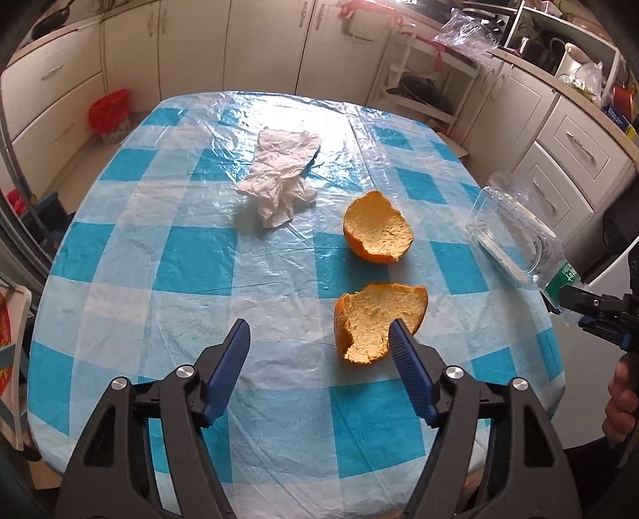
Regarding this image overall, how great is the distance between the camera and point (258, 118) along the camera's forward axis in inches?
11.13

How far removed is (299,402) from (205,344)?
0.204 feet

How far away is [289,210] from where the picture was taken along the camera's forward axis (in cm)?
19.2

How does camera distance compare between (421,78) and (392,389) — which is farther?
(421,78)

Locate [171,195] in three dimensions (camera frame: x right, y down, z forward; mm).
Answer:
(-127, -55, 182)

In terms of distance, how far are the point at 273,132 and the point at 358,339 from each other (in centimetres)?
23.5

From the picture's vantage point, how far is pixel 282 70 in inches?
35.82

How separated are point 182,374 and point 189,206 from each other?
0.150 m

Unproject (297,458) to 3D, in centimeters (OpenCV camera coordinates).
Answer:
(-1.1, 10.4, 9.7)

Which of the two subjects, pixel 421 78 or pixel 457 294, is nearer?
pixel 457 294

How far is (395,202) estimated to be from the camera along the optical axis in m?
0.233

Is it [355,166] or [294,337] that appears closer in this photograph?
[294,337]

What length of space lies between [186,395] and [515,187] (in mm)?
910

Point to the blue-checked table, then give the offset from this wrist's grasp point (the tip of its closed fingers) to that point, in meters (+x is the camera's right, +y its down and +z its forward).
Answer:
[159, 279], offset (-0.105, -0.021, 0.009)

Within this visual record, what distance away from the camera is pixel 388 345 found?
0.406 ft

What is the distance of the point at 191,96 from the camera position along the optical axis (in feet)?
0.970

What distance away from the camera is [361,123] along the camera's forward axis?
1.075 ft

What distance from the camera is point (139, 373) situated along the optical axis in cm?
10.2
